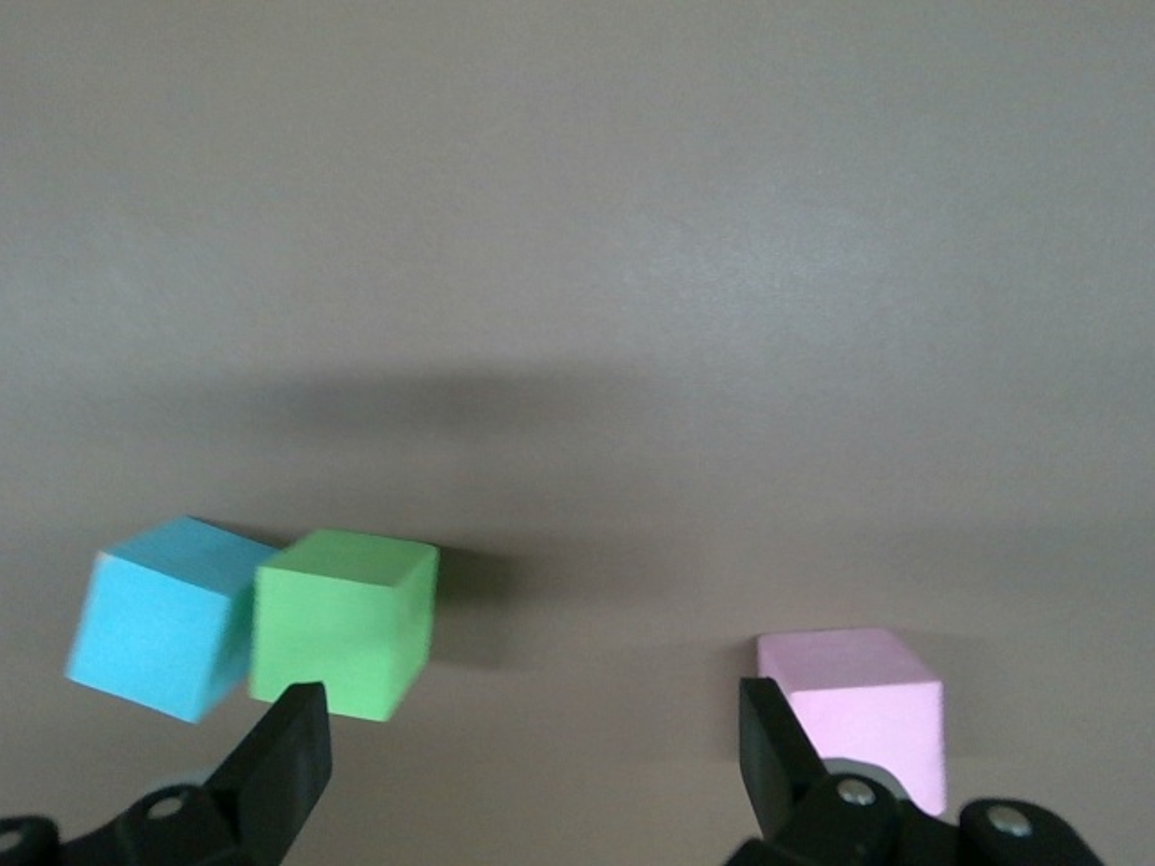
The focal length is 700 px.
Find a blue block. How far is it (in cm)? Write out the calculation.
Pixel: (166, 621)
Opposite edges: (148, 707), (196, 520)
Span in the image = √((196 - 148)² + (707 - 520)²) = 193 px
Actual span ≈ 8.7 cm
Distance = focal length · actual span / span in the image = 700 · 8.7 / 193 = 31.6 cm
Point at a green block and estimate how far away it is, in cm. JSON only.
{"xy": [343, 614], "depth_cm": 28.8}
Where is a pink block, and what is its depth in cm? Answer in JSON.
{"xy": [863, 699], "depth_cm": 28.9}
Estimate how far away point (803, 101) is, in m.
0.310
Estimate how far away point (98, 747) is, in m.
0.372
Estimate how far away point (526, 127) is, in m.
0.317
